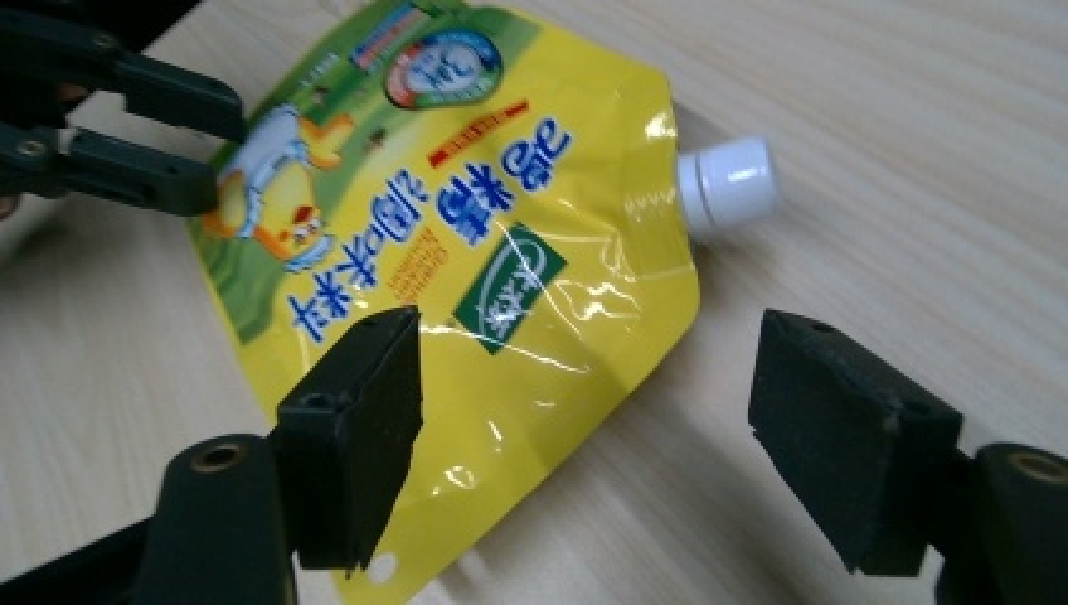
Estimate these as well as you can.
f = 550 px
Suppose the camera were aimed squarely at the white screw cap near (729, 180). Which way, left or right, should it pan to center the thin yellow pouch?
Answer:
left
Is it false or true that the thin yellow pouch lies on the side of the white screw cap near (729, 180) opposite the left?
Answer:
false
